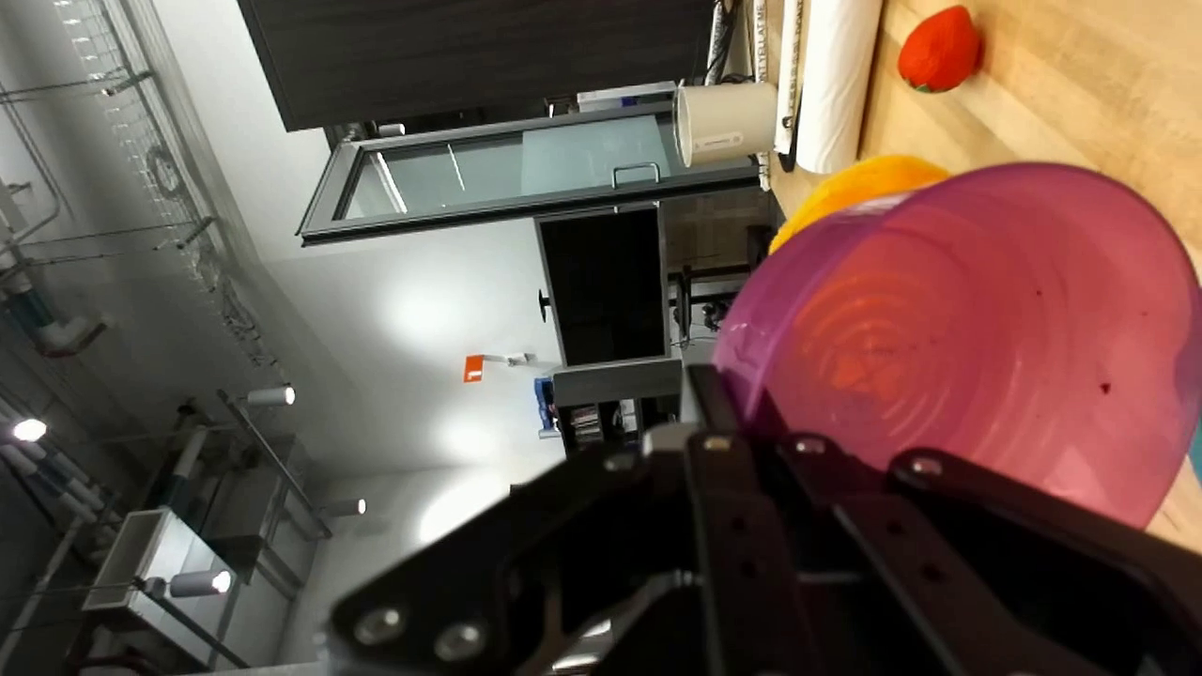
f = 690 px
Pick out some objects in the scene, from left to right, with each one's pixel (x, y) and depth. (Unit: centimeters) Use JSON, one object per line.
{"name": "orange sign", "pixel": [473, 365], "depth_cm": 532.4}
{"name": "glass door", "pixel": [547, 166], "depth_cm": 437.6}
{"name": "black monitor", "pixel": [606, 273], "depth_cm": 459.1}
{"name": "beige cup", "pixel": [723, 121], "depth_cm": 82.0}
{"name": "white paper roll", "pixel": [842, 34], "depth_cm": 54.0}
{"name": "yellow plush object", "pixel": [872, 177], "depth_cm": 36.3}

